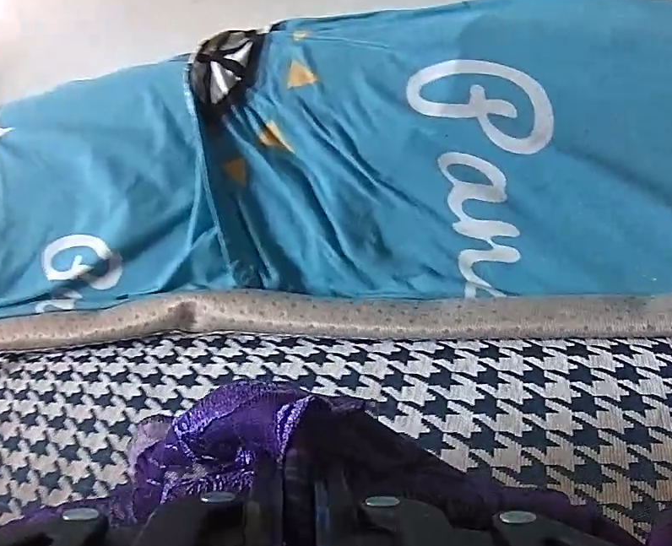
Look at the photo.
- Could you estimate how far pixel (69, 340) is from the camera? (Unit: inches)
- 16.3 inches
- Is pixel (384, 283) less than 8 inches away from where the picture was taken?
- no
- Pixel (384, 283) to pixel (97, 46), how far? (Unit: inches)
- 12.1 inches
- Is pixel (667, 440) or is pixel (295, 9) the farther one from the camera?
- pixel (295, 9)
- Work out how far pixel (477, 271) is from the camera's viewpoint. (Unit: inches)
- 14.8 inches
